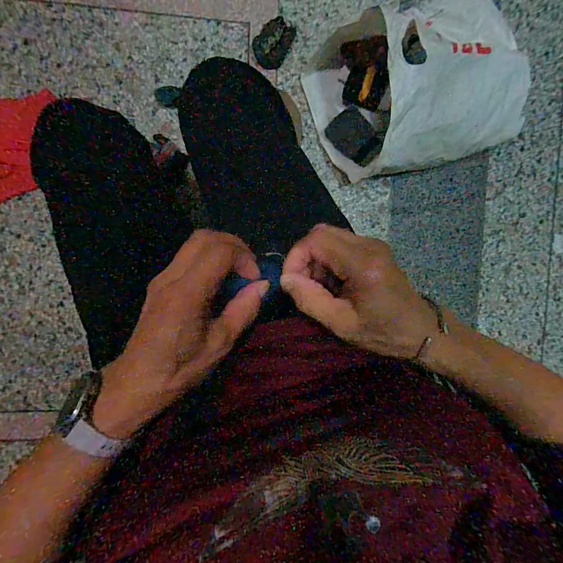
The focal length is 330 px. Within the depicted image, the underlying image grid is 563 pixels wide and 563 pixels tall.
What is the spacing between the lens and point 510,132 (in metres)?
0.741

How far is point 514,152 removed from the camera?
815 mm

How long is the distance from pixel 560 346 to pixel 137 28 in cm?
132.4

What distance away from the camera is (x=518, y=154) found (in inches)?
32.22

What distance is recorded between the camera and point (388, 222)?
0.810 metres

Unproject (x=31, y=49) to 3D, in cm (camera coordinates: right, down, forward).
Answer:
(-54.1, -50.6, 68.1)

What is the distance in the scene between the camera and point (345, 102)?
722mm

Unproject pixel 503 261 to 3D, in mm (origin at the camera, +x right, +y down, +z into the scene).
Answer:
(583, -54, 854)

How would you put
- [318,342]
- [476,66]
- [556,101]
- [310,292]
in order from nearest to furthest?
1. [310,292]
2. [318,342]
3. [476,66]
4. [556,101]

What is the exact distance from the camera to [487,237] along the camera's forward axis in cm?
84.3

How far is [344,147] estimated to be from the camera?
2.487 ft

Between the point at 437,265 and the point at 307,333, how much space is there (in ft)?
2.210

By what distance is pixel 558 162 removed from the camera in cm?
83.2

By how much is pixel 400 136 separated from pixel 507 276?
0.521 metres

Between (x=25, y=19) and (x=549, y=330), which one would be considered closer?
(x=25, y=19)

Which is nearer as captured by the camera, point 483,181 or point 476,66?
point 476,66

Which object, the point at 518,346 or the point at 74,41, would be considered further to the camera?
the point at 518,346

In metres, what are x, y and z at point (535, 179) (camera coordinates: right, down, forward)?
(0.658, -0.265, 0.834)

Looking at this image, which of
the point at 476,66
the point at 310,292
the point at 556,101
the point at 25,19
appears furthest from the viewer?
the point at 556,101

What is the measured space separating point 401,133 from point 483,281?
0.484 metres

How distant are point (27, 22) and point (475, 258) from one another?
117.4cm

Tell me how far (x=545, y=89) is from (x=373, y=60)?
50.1cm

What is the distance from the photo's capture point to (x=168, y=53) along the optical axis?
27.82 inches
